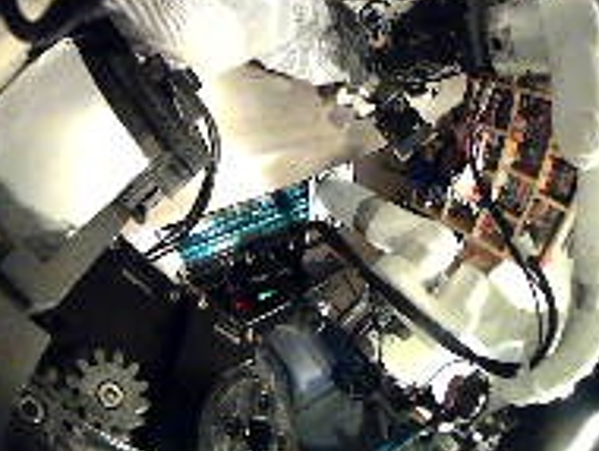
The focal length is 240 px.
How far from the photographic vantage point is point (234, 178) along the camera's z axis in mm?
336

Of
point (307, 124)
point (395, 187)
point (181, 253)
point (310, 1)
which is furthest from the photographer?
point (395, 187)

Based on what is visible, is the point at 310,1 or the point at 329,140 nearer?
the point at 310,1

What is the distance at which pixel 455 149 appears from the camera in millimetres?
1508

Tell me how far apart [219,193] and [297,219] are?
0.288 metres

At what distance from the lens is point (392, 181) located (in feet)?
7.365

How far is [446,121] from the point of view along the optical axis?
6.546 ft

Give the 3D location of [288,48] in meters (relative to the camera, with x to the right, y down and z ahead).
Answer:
(-0.009, -0.228, 0.256)

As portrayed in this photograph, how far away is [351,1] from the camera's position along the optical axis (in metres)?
0.260

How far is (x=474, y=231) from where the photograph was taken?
84.01 inches

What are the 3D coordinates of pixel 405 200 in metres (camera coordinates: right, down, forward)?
(1.198, -0.239, 2.629)

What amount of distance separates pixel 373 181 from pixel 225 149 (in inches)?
75.95

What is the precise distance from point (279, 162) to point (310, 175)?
0.251 ft

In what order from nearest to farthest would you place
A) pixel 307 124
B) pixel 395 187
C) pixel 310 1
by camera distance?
1. pixel 310 1
2. pixel 307 124
3. pixel 395 187

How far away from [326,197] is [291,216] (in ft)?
0.313

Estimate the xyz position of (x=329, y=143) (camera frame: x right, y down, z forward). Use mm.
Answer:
(56, -142, 406)

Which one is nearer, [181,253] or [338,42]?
[338,42]

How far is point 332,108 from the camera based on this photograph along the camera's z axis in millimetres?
365

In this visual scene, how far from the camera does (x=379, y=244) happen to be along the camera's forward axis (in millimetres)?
476

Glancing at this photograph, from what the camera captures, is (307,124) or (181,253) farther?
(181,253)

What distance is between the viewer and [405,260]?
0.415 meters

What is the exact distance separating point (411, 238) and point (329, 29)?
374 millimetres

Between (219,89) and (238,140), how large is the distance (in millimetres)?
75
